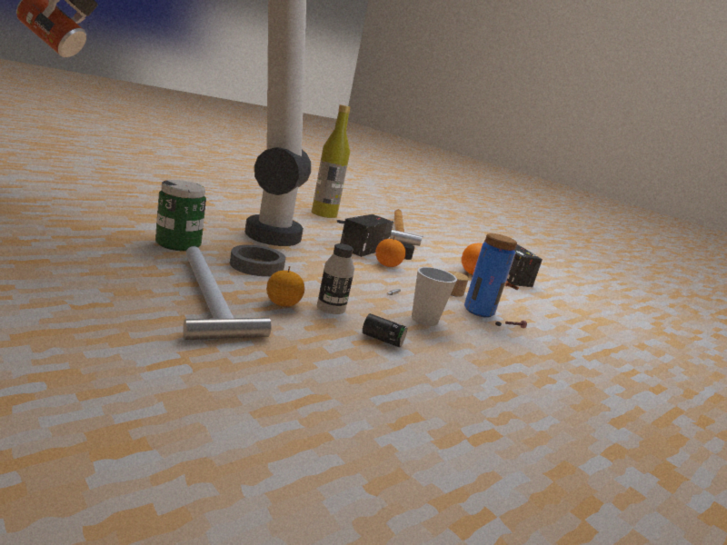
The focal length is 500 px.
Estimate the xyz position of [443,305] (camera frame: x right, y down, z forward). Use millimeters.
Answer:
(135, 56, 839)

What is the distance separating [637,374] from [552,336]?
5.81 inches

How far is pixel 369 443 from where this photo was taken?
52.6 cm

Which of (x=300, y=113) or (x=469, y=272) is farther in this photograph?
(x=469, y=272)

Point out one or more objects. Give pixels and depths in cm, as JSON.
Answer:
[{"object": "hammer", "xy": [401, 233], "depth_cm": 130.9}, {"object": "jar", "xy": [180, 214], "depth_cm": 89.7}]

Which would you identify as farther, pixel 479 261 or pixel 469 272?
pixel 469 272

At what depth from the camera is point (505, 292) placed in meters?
1.105

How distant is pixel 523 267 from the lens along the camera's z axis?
115.8 centimetres

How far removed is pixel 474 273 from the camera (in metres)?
0.931

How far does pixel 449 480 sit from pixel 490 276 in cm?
47.4

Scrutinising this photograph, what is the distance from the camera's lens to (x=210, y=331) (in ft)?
2.107

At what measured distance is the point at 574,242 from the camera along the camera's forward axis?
1.848 m

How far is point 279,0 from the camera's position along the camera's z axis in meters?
0.943

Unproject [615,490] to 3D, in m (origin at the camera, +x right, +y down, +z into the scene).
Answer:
(0.272, 0.235, 0.541)

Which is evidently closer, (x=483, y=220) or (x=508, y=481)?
(x=508, y=481)

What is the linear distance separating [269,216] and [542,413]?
0.678 meters

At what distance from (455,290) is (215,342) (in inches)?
20.54

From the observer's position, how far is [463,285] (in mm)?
1008
